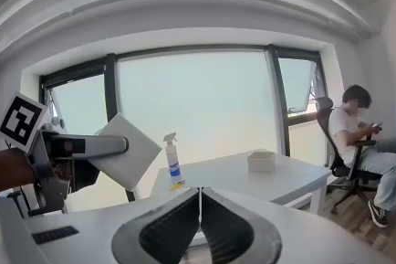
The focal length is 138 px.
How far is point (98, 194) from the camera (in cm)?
113.4
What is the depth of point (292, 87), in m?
1.671
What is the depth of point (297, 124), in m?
1.519
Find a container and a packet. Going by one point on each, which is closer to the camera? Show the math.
Container: at (262, 161), depth ≈ 63.7 cm
Packet: at (137, 155), depth ≈ 20.8 cm
Depths: 20.8 < 63.7
Answer: packet
